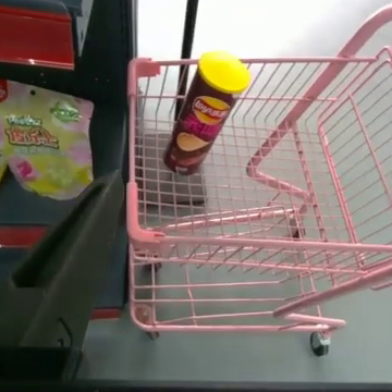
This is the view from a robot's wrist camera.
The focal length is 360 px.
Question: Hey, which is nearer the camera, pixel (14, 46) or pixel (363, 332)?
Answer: Pixel (14, 46).

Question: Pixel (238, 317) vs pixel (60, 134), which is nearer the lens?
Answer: Pixel (60, 134).

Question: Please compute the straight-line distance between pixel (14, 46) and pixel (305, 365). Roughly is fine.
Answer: 1104 millimetres.

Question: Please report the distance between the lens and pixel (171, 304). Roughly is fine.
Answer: 1063 millimetres.

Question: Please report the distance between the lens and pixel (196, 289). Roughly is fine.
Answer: 1102 millimetres.

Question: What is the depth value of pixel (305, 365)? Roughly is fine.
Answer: 1065 millimetres.

